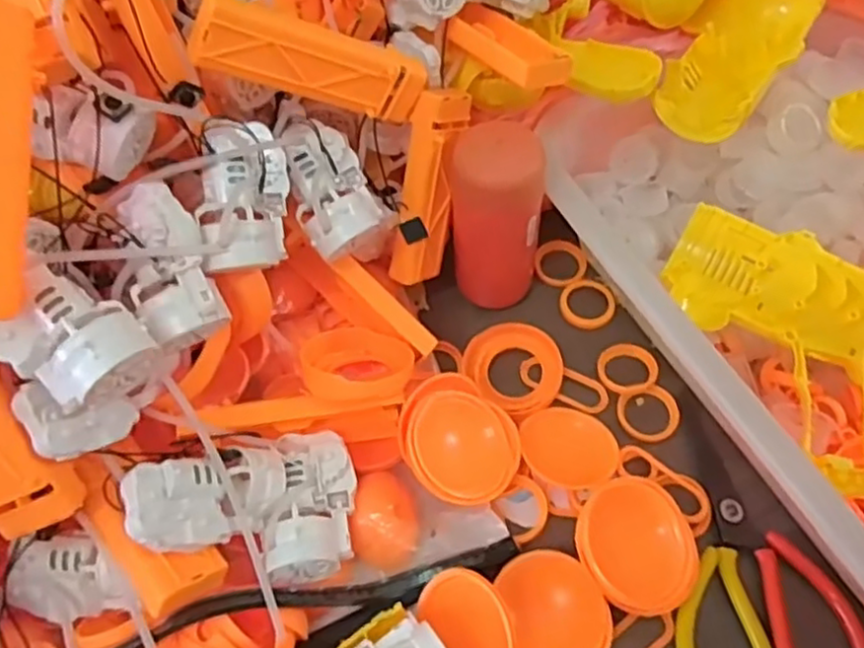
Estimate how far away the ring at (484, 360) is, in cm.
41.6
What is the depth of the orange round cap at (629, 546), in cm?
34.1
